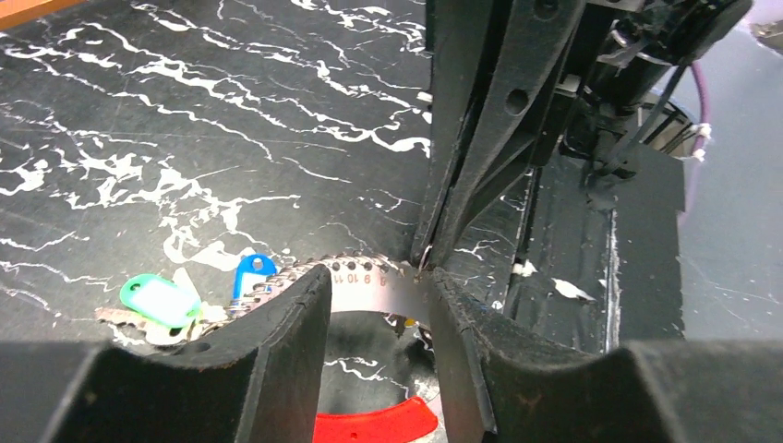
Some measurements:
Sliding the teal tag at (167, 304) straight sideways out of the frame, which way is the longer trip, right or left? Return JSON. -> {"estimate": "right"}
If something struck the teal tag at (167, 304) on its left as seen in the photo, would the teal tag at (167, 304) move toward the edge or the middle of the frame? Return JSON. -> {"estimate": "the middle"}
